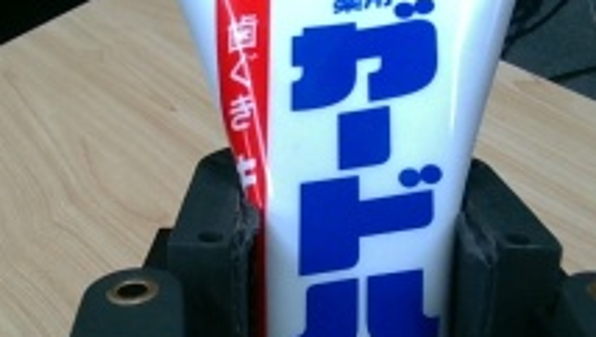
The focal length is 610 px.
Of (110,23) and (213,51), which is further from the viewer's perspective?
(110,23)

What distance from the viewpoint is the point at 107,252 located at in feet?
1.06

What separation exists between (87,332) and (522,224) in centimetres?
5.5

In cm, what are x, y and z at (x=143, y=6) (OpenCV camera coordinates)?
(-12.7, -13.2, 49.5)

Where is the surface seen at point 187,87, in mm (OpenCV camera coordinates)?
(-76, -55, 416)

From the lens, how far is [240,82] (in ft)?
0.27

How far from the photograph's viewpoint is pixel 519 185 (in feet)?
1.09

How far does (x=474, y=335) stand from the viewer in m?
0.08

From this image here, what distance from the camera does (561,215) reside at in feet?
1.03

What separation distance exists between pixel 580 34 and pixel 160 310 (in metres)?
1.64

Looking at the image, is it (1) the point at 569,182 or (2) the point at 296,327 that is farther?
(1) the point at 569,182

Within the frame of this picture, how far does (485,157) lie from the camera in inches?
13.68

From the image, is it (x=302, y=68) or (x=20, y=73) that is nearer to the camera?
(x=302, y=68)

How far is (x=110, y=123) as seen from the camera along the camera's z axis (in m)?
0.40

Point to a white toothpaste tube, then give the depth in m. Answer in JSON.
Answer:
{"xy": [355, 187], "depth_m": 0.083}

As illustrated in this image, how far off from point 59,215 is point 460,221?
0.30 metres

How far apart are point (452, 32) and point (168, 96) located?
350mm

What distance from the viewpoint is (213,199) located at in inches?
3.39
